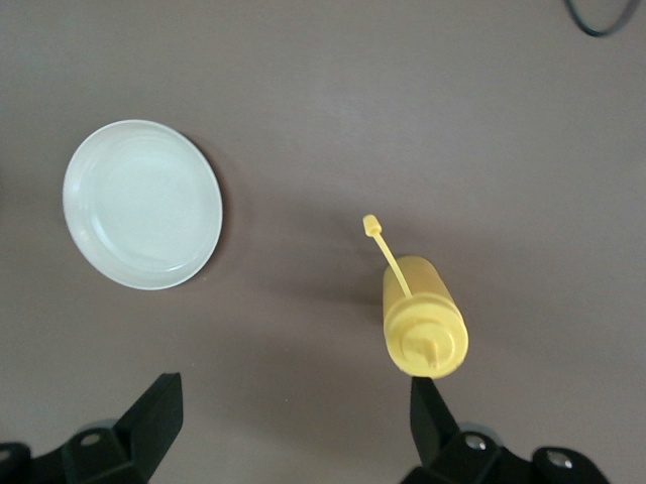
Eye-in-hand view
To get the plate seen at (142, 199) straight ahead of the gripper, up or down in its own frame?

up

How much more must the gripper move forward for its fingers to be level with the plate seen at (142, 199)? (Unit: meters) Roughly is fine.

~0.32m

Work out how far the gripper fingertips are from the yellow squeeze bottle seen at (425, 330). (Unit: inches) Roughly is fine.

~6in

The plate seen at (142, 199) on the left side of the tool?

yes

